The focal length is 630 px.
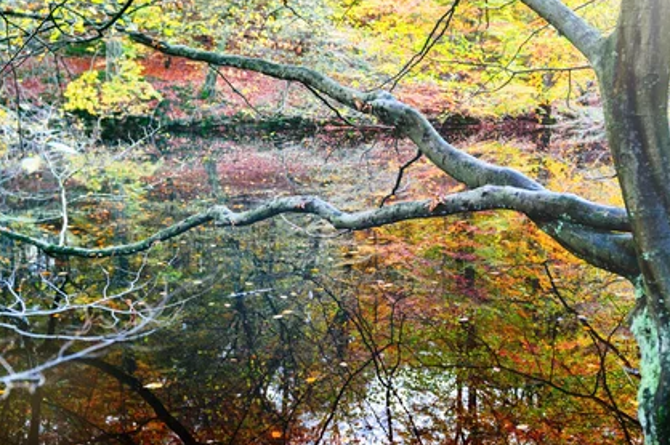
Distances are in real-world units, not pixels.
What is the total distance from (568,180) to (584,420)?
9263 mm

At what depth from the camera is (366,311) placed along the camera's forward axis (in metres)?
6.56

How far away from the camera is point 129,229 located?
31.6 ft

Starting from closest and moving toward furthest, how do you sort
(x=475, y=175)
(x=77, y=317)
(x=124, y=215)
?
(x=475, y=175)
(x=77, y=317)
(x=124, y=215)

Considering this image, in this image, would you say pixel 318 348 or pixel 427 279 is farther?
pixel 427 279

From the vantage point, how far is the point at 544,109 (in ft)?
57.6

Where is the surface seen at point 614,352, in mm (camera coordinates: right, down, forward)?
(2435, 1133, 5466)

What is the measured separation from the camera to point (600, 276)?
7.63 metres

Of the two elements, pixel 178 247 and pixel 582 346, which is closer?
pixel 582 346

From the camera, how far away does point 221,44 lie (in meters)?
16.8

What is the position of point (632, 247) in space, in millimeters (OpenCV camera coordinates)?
(1375, 114, 2877)

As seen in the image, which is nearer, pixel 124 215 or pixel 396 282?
pixel 396 282

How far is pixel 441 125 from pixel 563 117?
374cm

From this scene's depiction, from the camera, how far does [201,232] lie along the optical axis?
9.90 metres

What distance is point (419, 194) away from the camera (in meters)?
11.8

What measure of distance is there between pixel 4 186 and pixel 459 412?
11.3m

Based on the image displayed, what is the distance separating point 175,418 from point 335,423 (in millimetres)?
1159

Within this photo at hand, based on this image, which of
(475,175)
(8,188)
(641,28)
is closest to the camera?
(641,28)

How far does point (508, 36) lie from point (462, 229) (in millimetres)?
4739

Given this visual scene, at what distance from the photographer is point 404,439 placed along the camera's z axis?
4278 mm

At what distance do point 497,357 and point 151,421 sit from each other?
283cm

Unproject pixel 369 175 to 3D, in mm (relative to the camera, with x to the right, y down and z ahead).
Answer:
(808, -1110, 14567)

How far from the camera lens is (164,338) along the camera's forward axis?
591cm
